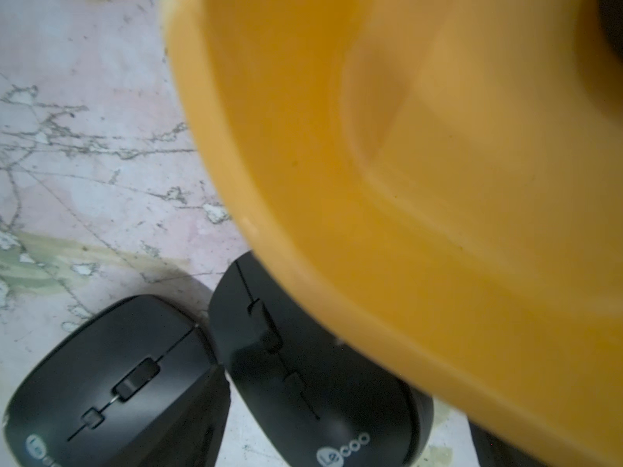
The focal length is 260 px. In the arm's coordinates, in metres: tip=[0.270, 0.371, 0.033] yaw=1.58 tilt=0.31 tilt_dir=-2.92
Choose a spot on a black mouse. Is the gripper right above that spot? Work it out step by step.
Black mouse: at (125, 397)
Where the gripper would land: (344, 380)
Error right in the picture ≈ -0.082 m
Error up in the picture ≈ -0.008 m
Picture right, in the arm's axes = (cos(yaw), sin(yaw)) = (cos(1.58), sin(1.58)) = (-0.009, 1.000)
Picture up, in the arm's axes = (-sin(yaw), cos(yaw)) = (-1.000, -0.009)
Move = error right × picture right + error up × picture up = -0.082 × (-0.009, 1.000) + (-0.008) × (-1.000, -0.009) = (0.009, -0.082) m
New position = tip + move = (0.270, 0.371) + (0.009, -0.082) = (0.279, 0.289) m
Length of the move = √(0.009² + (-0.082)²) = 0.082 m
Lined up (within 0.02 m)? 0.082 ≥ 0.02, so no
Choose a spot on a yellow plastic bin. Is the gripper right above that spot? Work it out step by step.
Yellow plastic bin: at (470, 190)
Where the gripper would land: (344, 380)
Error right in the picture ≈ 0.044 m
Error up in the picture ≈ 0.065 m
Picture right, in the arm's axes = (cos(yaw), sin(yaw)) = (cos(1.58), sin(1.58)) = (-0.009, 1.000)
Picture up, in the arm's axes = (-sin(yaw), cos(yaw)) = (-1.000, -0.009)
Move = error right × picture right + error up × picture up = 0.044 × (-0.009, 1.000) + 0.065 × (-1.000, -0.009) = (-0.065, 0.043) m
New position = tip + move = (0.270, 0.371) + (-0.065, 0.043) = (0.205, 0.414) m
Length of the move = √((-0.065)² + 0.043²) = 0.078 m
Lined up (within 0.02 m)? 0.078 ≥ 0.02, so no
